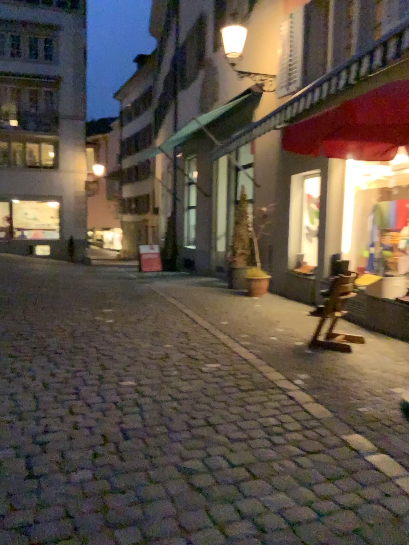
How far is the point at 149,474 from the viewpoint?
91.7 inches

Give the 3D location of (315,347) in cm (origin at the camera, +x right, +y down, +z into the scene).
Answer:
(114, 83, 467)

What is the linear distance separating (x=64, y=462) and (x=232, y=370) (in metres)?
1.91

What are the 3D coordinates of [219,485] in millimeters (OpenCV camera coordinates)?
(78, 1082, 2250)

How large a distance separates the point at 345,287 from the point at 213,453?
2.69 metres

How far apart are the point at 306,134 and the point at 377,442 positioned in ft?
6.37

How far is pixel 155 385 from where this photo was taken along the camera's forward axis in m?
3.64

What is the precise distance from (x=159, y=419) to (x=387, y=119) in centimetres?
225

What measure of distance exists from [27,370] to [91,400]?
894mm

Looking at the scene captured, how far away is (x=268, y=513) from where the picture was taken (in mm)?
2055

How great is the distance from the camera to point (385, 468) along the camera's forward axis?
2438 mm

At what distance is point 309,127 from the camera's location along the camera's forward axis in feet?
9.48

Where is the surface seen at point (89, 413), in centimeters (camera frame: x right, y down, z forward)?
(-77, 98, 306)

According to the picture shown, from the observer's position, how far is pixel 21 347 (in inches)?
178

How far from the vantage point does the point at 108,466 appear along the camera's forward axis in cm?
240

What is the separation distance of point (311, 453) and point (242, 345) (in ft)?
7.48

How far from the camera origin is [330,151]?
376 cm

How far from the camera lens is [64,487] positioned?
2213mm

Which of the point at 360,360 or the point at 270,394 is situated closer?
the point at 270,394
